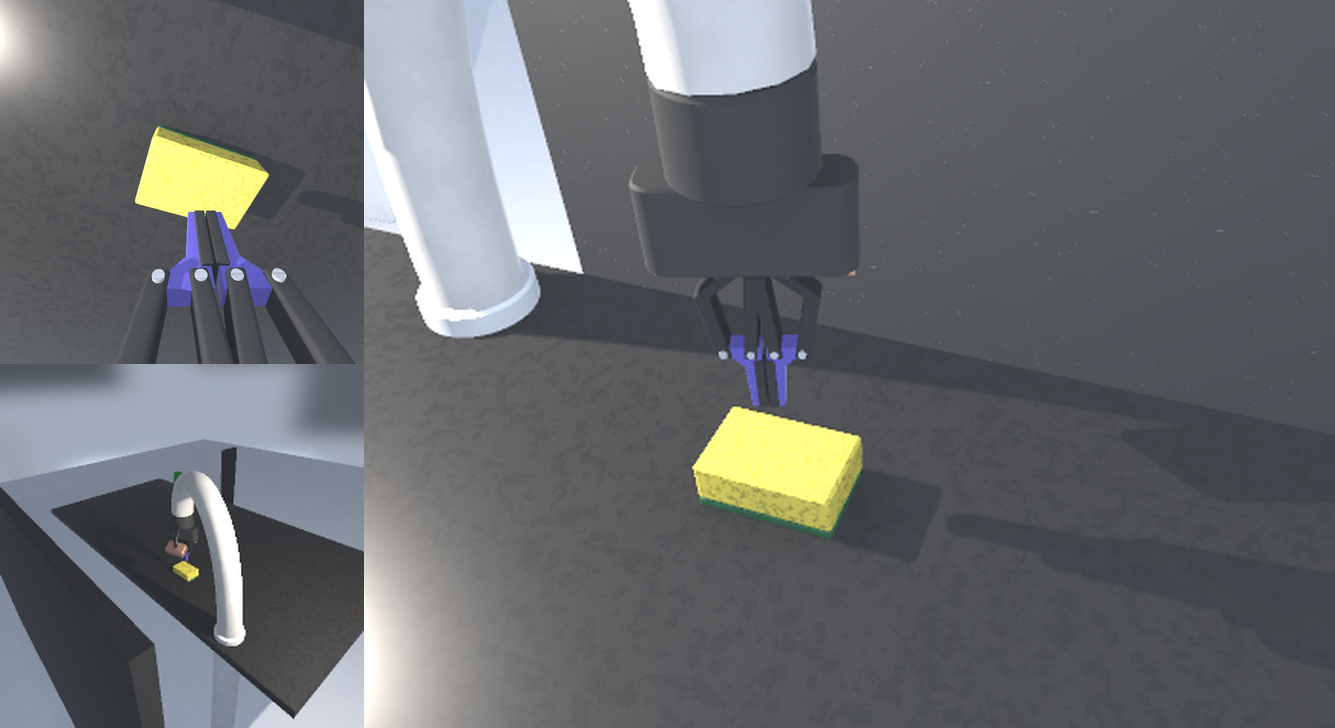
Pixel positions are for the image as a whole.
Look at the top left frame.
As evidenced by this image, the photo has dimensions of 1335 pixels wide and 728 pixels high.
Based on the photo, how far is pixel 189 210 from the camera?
151mm

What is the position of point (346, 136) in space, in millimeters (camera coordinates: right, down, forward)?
(135, -37, 157)

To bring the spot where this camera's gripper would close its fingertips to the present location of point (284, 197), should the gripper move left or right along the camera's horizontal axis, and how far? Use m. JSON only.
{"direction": "right", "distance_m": 0.087}

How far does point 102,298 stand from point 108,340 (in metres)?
0.126

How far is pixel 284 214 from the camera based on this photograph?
196mm

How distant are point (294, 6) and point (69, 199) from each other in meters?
0.227

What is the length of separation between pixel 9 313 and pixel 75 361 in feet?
0.592

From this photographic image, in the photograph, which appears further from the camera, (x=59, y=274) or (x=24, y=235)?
(x=59, y=274)

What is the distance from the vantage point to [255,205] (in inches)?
7.48

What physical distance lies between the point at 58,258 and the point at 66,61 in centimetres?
20.8

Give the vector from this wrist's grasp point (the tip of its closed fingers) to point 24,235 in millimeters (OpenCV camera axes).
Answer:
(-183, 36, 100)

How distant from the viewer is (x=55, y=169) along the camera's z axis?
0.555 ft

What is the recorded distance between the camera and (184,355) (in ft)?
1.173

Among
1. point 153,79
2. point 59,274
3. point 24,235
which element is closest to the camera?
point 153,79

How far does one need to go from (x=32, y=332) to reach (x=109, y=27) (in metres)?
0.438

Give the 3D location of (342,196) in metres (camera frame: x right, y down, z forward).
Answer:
(0.156, 0.014, 0.186)

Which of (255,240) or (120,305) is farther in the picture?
(120,305)

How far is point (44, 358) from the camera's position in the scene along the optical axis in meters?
0.361

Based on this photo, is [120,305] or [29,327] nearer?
[120,305]

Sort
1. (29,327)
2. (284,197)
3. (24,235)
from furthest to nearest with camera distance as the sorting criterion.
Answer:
(29,327), (24,235), (284,197)

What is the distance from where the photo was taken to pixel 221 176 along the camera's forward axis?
0.136 meters

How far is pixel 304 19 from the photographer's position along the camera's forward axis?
12.0 cm

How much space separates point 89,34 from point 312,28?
0.467ft

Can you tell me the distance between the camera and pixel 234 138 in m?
0.157

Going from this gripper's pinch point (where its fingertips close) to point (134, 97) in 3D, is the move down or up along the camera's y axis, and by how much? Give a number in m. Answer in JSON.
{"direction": "up", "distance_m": 0.084}

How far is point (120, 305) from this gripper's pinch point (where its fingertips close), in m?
0.250

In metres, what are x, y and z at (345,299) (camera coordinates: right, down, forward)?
(0.233, 0.168, 0.273)
